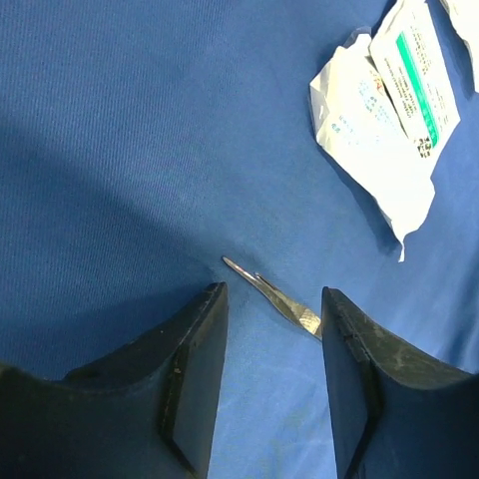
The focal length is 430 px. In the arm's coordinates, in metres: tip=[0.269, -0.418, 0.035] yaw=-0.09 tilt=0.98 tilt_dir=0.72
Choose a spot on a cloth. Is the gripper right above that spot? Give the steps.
Cloth: pixel (90, 155)
Spot straight below the gripper: (248, 286)
Offset right in the image ~ -0.054 m
Offset up in the image ~ 0.047 m
Image right, in the arm's axes = (cos(yaw), sin(yaw)) = (cos(-0.09), sin(-0.09)) = (0.996, -0.090)
Image up, in the arm's axes = (-sin(yaw), cos(yaw)) = (0.090, 0.996)
Move = offset right * image right + offset up * image up = -0.054 * (0.996, -0.090) + 0.047 * (0.090, 0.996) = (-0.050, 0.052) m
New position = tip + move = (0.269, -0.418) + (-0.050, 0.052) = (0.219, -0.366) m
Distance to move = sqrt((-0.050)**2 + 0.052**2) = 0.072 m
Lined up (within 0.02 m)? 0.072 >= 0.02, so no
